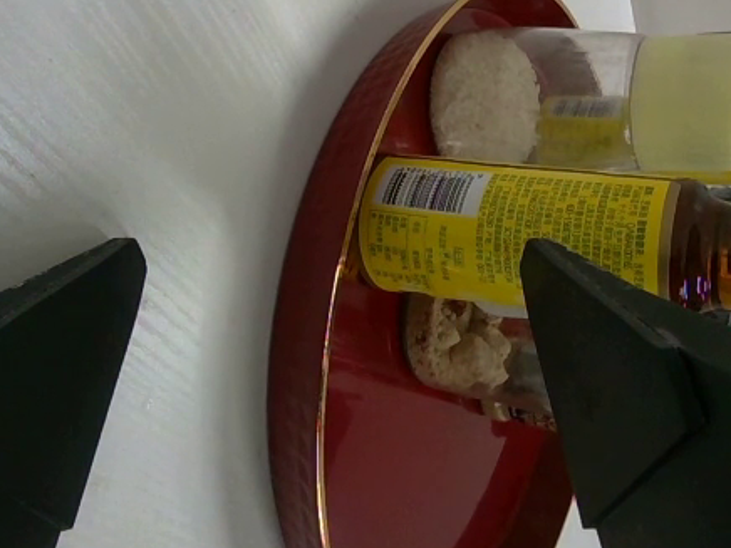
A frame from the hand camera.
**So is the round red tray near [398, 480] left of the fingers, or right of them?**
Right.

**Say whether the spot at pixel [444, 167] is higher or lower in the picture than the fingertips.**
Higher.

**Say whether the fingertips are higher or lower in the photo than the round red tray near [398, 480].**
Higher.

